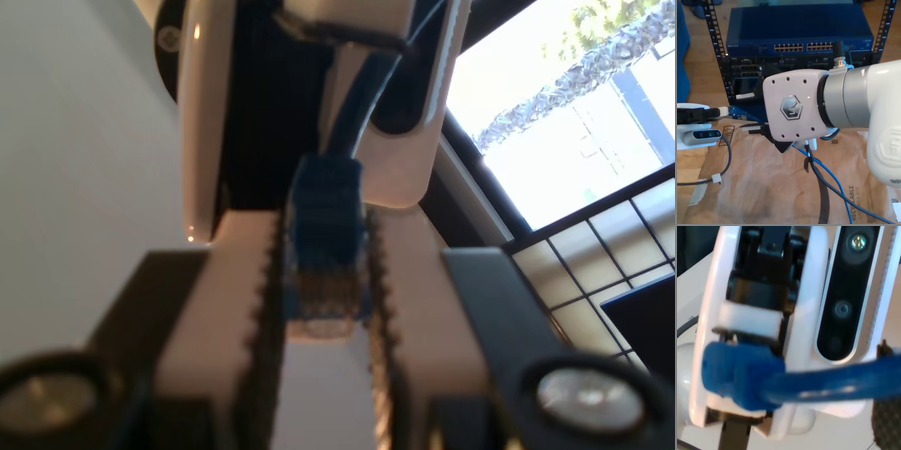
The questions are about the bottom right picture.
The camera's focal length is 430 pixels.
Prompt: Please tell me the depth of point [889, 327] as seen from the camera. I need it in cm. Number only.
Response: 179.6

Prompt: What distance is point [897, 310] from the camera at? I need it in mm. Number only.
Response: 1811

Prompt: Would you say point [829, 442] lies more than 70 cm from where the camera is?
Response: yes

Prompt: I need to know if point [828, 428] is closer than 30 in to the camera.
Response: no

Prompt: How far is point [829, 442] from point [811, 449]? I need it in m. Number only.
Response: 0.073

